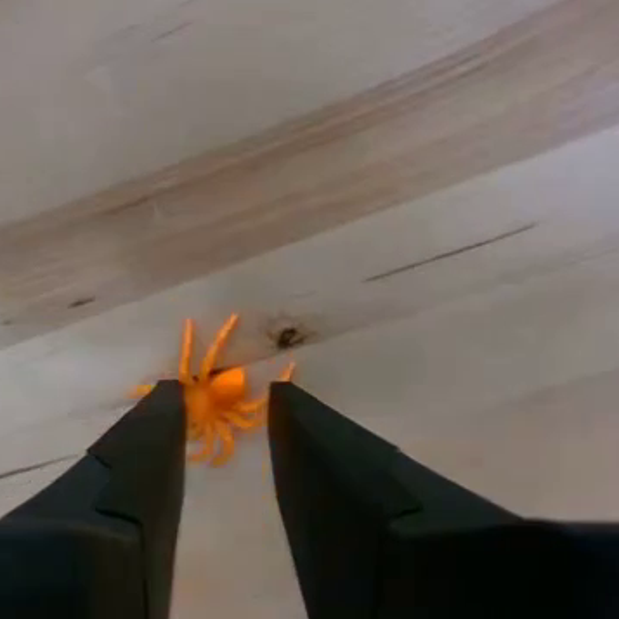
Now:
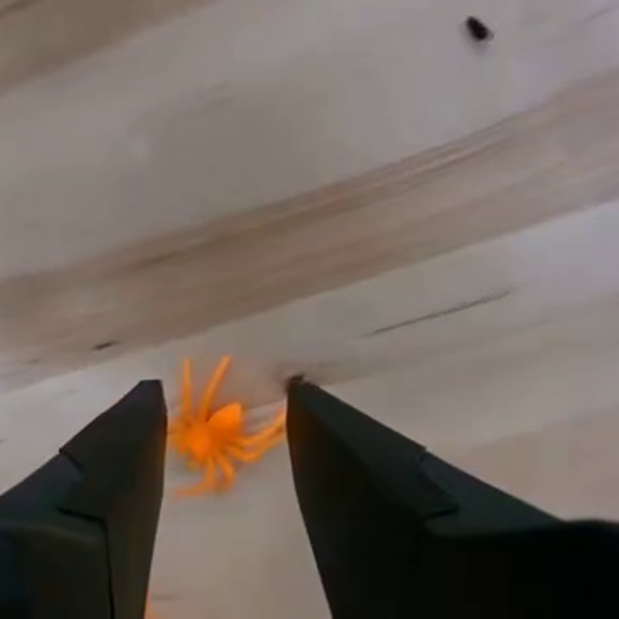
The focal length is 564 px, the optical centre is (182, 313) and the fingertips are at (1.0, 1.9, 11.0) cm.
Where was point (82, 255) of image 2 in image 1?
[50, 203]
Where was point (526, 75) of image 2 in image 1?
out of view
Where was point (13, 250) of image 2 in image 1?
out of view
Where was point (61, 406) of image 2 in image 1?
[42, 368]
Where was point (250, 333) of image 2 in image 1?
[237, 283]
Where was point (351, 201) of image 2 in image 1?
[336, 131]
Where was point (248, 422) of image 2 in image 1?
[249, 385]
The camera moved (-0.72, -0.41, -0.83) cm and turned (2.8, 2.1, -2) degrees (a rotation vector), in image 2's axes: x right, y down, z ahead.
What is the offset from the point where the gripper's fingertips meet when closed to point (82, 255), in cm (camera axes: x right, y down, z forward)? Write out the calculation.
Same point in image 1: (50, 203)
Lens distortion: small
With the camera's turn undone = (50, 203) rotated by (-2.8, -2.1, 2) degrees = (33, 226)
Disparity in x = 33 − 82 = -49 px
Pixels from centre = 33 − 182 = -149 px
Depth = (focal length × move right − pixels from centre × move ahead) ÷ disparity = (564 × (-0.72) − (-149) × (-0.83)) ÷ (-49) = (-406.08 − 123.67) ÷ (-49) = -529.75 ÷ (-49) = 10.8 cm
Right of the camera = (x − centre x) × depth ÷ focal length = (82 − 182) × 10.8 ÷ 564 = -1.9 cm
Down from the camera = (y − centre y) × depth ÷ focal length = (255 − 313) × 10.8 ÷ 564 = -1.1 cm
Offset = (right, down, depth) − fingertips = (-1.9, -1.1, 10.8) − (1.0, 1.9, 11.0) = (-2.9, -3.0, -0.2) cm
Between the fingers? no
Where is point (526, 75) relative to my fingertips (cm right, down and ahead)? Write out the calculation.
Same point in image 1: out of view, so can't triangulate
Depth by eye ≈ 9.2 cm
Right of the camera = (x − centre x) × depth ÷ focal length = (526 − 182) × 9.2 ÷ 564 = 5.6 cm
Down from the camera = (y − centre y) × depth ÷ focal length = (75 − 313) × 9.2 ÷ 564 = -3.9 cm
Offset = (right, down, depth) − fingertips = (5.6, -3.9, 9.2) − (1.0, 1.9, 11.0) = (4.6, -5.8, -1.8) cm
Between the fingers? no
